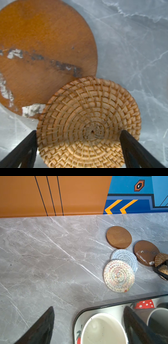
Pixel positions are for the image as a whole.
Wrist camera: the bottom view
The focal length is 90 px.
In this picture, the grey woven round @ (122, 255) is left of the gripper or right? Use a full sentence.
The lateral correction needed for the grey woven round @ (122, 255) is to the right.
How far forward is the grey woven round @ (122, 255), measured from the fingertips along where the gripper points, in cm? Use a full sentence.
The approach depth from the fingertips to the grey woven round @ (122, 255) is about 26.9 centimeters.
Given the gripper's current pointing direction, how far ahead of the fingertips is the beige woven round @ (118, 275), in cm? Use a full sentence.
Projected onto the approach axis, the distance from the fingertips to the beige woven round @ (118, 275) comes to 20.0 centimeters.
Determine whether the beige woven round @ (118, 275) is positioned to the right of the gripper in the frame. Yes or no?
yes
